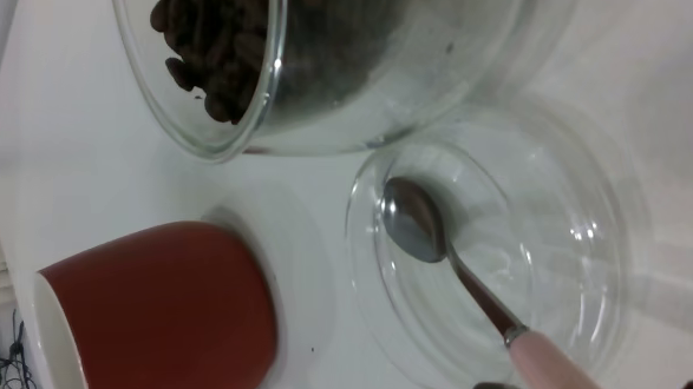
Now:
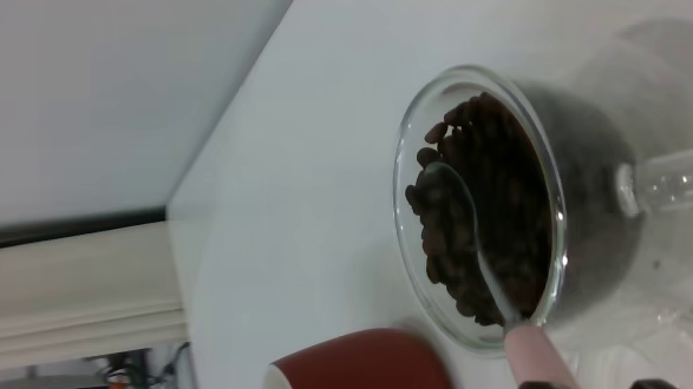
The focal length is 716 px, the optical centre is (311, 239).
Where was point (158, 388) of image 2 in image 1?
[8, 370]
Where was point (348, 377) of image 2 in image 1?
[133, 274]
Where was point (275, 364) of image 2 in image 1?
[42, 273]
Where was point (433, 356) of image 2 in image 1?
[241, 246]
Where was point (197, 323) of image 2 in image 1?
[23, 281]
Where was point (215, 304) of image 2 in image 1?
[35, 254]
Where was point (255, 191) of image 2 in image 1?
[54, 107]
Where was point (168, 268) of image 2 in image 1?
out of view
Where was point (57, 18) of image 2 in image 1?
out of view
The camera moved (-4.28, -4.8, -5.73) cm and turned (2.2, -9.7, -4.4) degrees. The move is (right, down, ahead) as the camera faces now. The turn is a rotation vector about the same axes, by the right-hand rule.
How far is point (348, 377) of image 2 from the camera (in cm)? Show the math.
In image 1: (133, 274)
Lens distortion: small
With the camera's turn undone = (133, 274) rotated by (-2.2, 9.7, 4.4) degrees = (254, 291)
Disparity in x = 254 − 348 = -94 px
Pixels from centre = 254 − 311 = -57 px
Depth = (focal length × move right − pixels from centre × move ahead) ÷ disparity = (716 × (-4.28) − (-57) × (-5.73)) ÷ (-94) = (-3064.48 − 326.61) ÷ (-94) = -3391.09 ÷ (-94) = 36.1 cm
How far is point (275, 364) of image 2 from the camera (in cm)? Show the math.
In image 1: (42, 273)
Lens distortion: small
With the camera's turn undone = (42, 273) rotated by (-2.2, 9.7, 4.4) degrees = (170, 283)
Disparity in x = 170 − 275 = -105 px
Pixels from centre = 170 − 311 = -141 px
Depth = (focal length × move right − pixels from centre × move ahead) ÷ disparity = (716 × (-4.28) − (-141) × (-5.73)) ÷ (-105) = (-3064.48 − 807.93) ÷ (-105) = -3872.41 ÷ (-105) = 36.9 cm
